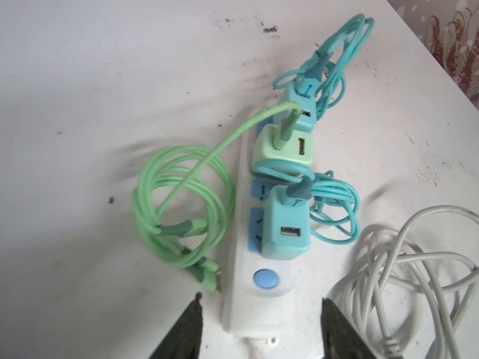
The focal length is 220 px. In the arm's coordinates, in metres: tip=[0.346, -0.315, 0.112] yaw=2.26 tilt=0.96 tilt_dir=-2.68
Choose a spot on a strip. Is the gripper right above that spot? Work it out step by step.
Strip: pixel (239, 260)
Where the gripper would land: (230, 305)
Gap right in the picture ≈ 0.004 m
Gap up in the picture ≈ 0.027 m
Picture right, in the arm's axes = (cos(yaw), sin(yaw)) = (cos(2.26), sin(2.26)) = (-0.636, 0.772)
Picture up, in the arm's axes = (-sin(yaw), cos(yaw)) = (-0.772, -0.636)
Move = gap right × picture right + gap up × picture up = 0.004 × (-0.636, 0.772) + 0.027 × (-0.772, -0.636) = (-0.023, -0.014) m
Goal = tip + move = (0.346, -0.315) + (-0.023, -0.014) = (0.323, -0.329) m
Length of the move = √((-0.023)² + (-0.014)²) = 0.027 m
Lined up (within 0.02 m)? 0.027 ≥ 0.02, so no
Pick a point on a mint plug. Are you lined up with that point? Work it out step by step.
Mint plug: pixel (282, 149)
Where the gripper would land: (230, 305)
Gap right in the picture ≈ 0.023 m
Gap up in the picture ≈ 0.092 m
Picture right, in the arm's axes = (cos(yaw), sin(yaw)) = (cos(2.26), sin(2.26)) = (-0.636, 0.772)
Picture up, in the arm's axes = (-sin(yaw), cos(yaw)) = (-0.772, -0.636)
Move = gap right × picture right + gap up × picture up = 0.023 × (-0.636, 0.772) + 0.092 × (-0.772, -0.636) = (-0.086, -0.041) m
Goal = tip + move = (0.346, -0.315) + (-0.086, -0.041) = (0.260, -0.356) m
Length of the move = √((-0.086)² + (-0.041)²) = 0.095 m
Lined up (within 0.02 m)? 0.095 ≥ 0.02, so no
